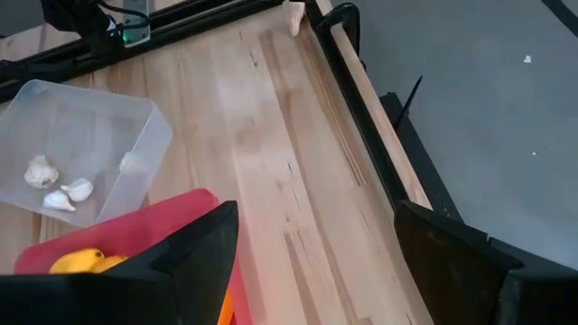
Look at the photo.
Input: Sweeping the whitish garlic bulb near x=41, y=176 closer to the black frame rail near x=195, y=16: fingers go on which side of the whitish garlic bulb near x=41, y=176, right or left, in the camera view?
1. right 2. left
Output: 2
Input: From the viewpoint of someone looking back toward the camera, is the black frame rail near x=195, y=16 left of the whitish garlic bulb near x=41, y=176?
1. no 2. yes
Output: 2
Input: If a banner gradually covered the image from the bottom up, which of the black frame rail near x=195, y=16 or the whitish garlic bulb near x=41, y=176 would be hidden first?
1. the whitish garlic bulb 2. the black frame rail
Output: 1
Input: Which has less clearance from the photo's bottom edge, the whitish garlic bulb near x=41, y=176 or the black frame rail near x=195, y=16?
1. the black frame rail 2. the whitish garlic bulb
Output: 2
